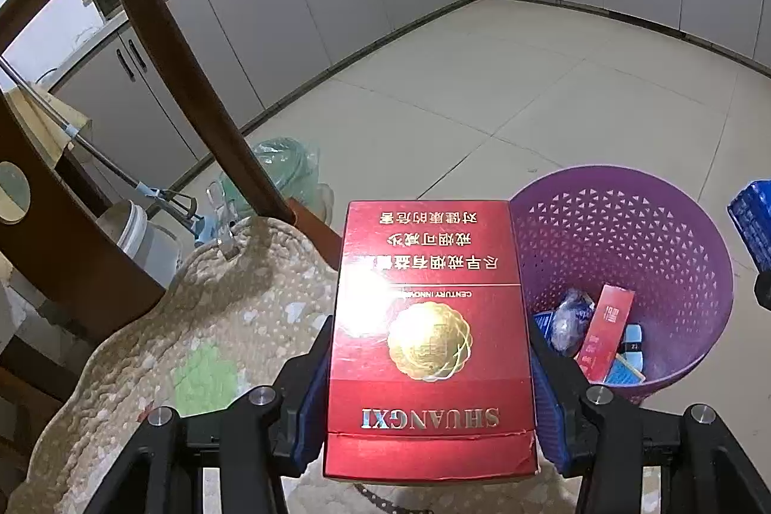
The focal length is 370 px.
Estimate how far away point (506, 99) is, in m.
1.14
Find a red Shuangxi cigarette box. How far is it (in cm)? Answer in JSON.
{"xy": [428, 333], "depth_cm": 9.3}
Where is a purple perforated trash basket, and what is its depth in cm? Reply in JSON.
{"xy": [661, 226], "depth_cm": 31.0}
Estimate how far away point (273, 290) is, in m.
0.29
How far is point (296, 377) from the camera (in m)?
0.08
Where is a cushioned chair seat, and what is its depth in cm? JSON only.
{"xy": [208, 327], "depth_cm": 28.4}
